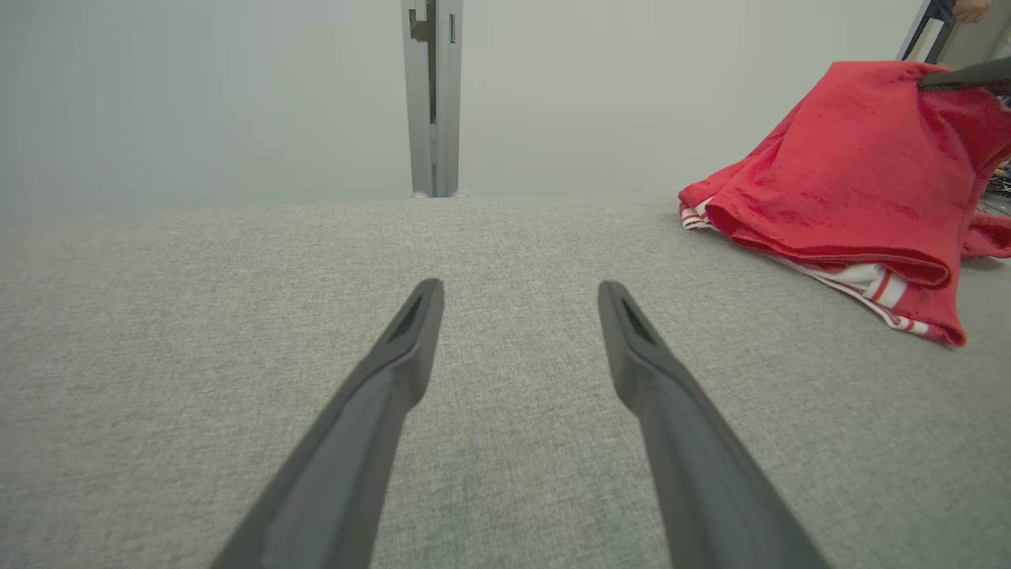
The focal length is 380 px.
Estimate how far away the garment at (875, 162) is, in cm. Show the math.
Real span ~ 17.1 cm
Endpoints: (819, 279), (923, 64)
Span in the image = sqrt((923 - 819)**2 + (279 - 64)**2) = 239 px
Distance from the camera = focal length * real span / span in the image = 380 * 17.1 / 239 = 27.2 cm
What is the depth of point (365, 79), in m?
0.548
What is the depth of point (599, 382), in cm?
17.6
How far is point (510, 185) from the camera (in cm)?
70.4
